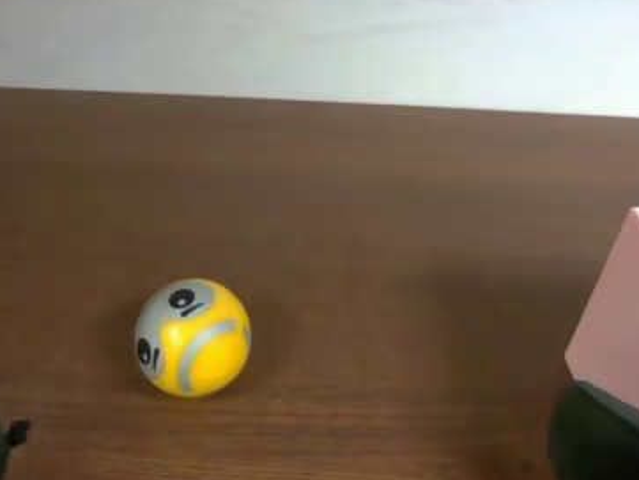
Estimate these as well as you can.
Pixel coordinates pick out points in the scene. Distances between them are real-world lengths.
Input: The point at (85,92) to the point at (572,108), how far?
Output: about 20.6 inches
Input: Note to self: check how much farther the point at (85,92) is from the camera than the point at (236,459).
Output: about 12.9 inches
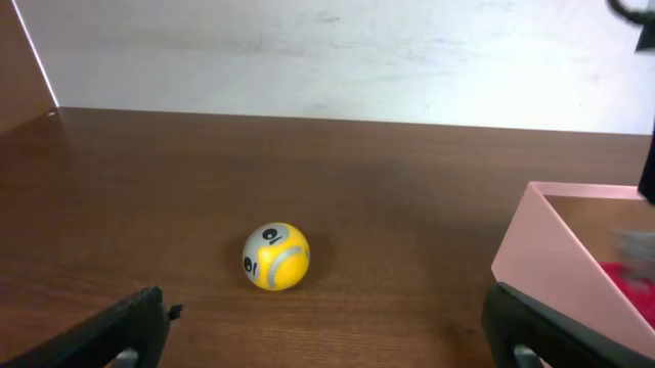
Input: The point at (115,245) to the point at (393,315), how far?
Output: about 11.2 inches
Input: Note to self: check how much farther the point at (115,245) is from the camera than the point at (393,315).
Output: about 2.3 inches
